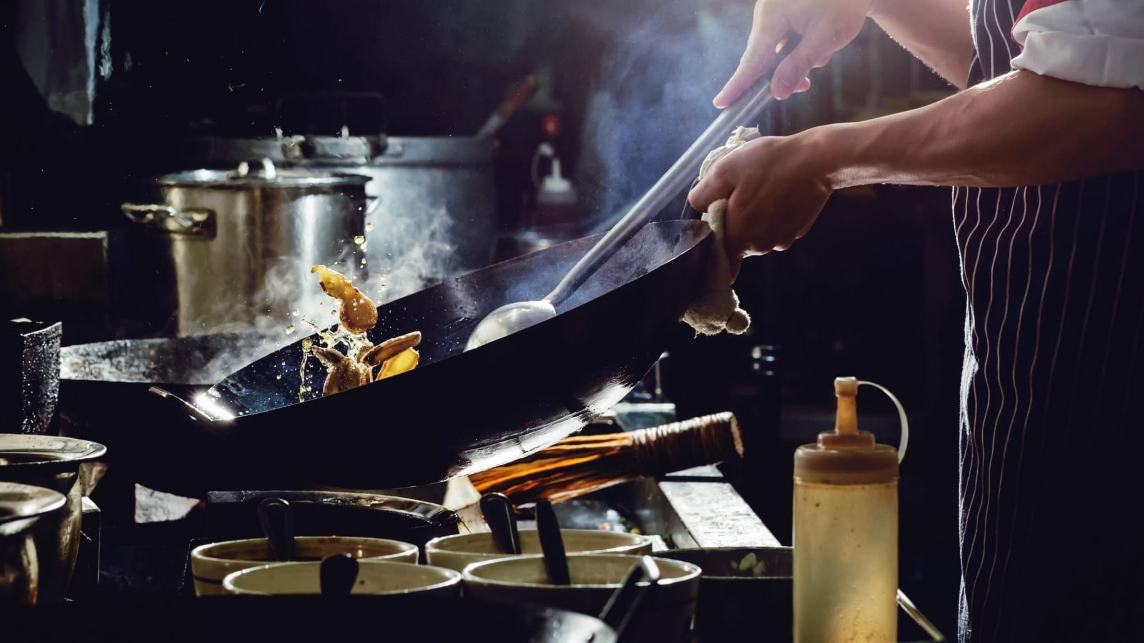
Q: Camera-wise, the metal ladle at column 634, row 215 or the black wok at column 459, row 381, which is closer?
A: black wok
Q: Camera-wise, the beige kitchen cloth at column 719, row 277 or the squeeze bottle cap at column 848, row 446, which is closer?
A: squeeze bottle cap
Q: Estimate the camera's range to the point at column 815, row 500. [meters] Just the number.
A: 0.942
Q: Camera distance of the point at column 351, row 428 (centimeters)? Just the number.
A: 106.0
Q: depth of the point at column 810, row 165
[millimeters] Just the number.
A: 1165
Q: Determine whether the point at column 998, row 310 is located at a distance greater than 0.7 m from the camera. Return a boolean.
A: True
